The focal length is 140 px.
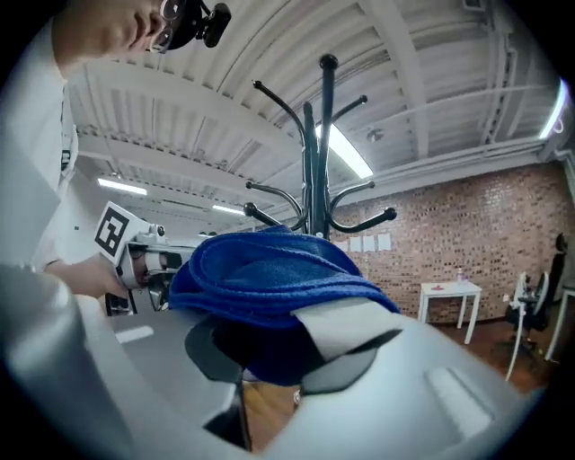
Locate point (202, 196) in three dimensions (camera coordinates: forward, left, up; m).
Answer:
(3.561, 2.485, 0.916)

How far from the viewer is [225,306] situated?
0.082 metres

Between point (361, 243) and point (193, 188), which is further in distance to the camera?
point (193, 188)

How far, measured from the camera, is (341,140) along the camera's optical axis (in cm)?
106.8

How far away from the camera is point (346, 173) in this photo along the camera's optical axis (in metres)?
2.383

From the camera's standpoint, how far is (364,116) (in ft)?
3.924

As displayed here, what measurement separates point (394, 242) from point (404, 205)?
61.1cm

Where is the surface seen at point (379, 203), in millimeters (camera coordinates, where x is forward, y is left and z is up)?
(2063, -1589, 414)

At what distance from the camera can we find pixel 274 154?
1.996 meters

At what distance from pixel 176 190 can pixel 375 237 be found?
15.821 ft

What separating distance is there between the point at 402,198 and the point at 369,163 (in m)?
0.795

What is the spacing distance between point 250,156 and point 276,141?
2.496 ft

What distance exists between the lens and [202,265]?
0.085 meters

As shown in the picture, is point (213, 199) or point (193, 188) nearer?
point (193, 188)

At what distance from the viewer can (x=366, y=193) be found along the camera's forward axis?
222.1cm

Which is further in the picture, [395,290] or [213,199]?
[213,199]

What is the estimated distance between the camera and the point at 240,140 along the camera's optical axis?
169.0 centimetres
